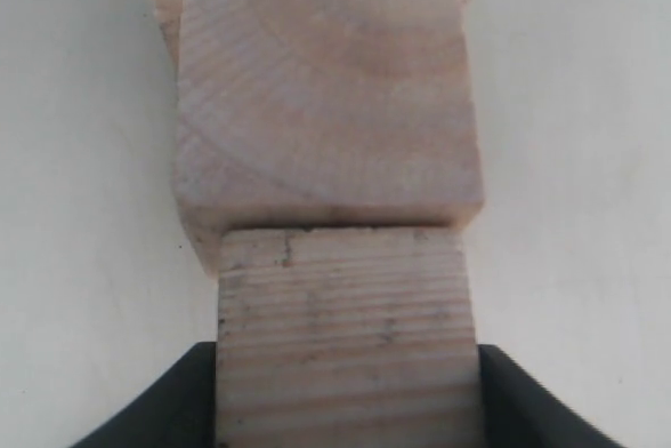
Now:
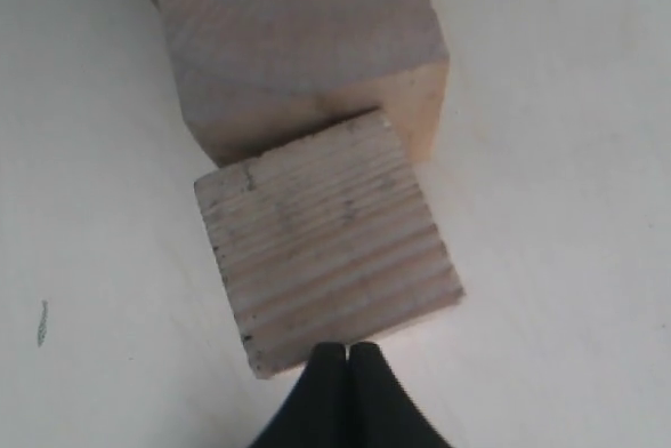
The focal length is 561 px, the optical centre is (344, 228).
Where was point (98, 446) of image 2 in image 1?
out of view
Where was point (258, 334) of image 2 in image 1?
[237, 445]
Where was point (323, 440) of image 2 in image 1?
on the gripper
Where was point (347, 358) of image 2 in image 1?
on the gripper
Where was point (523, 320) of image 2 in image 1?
out of view
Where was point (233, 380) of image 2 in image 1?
out of view
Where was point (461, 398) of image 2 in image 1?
out of view
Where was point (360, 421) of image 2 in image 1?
on the gripper
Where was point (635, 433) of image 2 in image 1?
out of view
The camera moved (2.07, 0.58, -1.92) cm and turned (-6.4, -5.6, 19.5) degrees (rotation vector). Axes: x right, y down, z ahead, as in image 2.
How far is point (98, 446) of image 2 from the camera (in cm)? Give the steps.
Match in image 1: out of view, so can't triangulate
Estimated depth ≈ 16.9 cm
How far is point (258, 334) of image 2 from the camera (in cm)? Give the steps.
Match in image 1: (237, 445)
Lens distortion: small
With the camera's turn undone = (237, 445) rotated by (6.4, 5.6, -19.5) degrees = (359, 388)
Shift in x = 359 − 258 = 101 px
Pixels from centre = 359 − 344 = 15 px
Depth = (focal length × move right − pixels from centre × move ahead) / shift = (561 × 2.07 − 15 × (-1.92)) / 101 = (1161.27 − (-28.8)) / 101 = 1190.07 / 101 = 11.8 cm
